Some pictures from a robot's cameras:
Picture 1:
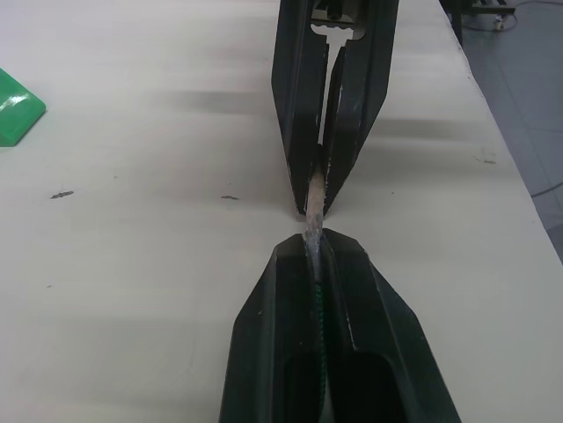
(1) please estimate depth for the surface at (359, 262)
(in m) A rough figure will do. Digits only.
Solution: 0.07
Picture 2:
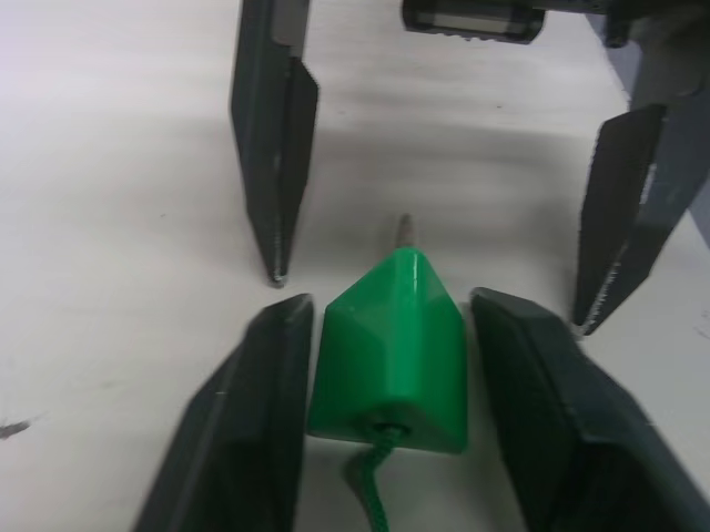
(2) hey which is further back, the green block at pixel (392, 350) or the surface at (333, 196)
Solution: surface at (333, 196)
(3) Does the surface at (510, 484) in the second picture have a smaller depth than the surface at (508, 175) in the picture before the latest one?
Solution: Yes
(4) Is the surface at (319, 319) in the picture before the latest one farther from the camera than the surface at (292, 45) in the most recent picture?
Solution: No
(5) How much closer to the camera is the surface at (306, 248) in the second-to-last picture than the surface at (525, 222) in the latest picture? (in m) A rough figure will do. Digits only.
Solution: 0.03
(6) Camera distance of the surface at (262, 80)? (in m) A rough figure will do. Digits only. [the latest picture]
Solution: 0.09
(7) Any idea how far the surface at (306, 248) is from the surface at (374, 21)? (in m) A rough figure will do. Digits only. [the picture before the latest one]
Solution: 0.07
